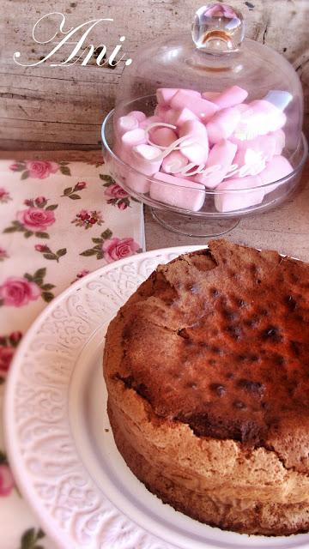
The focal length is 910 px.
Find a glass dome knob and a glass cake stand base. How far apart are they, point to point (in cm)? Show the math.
Glass dome knob: pixel (218, 28), depth ≈ 66.6 cm
Glass cake stand base: pixel (193, 224), depth ≈ 71.8 cm
Gap in the image plane ≈ 14.1 cm
Depth gap = 71.8 - 66.6 = 5.2 cm
Straight-line distance = sqrt(gap in the image plane^2 + depth gap^2) = sqrt(14.1^2 + 5.2^2) = 15.0 cm
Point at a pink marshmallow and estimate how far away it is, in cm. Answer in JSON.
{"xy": [178, 192], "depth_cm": 65.0}
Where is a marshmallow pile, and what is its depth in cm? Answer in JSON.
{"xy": [206, 147], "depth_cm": 65.3}
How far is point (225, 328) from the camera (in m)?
0.521
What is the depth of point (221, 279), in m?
0.543
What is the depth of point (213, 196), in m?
0.658
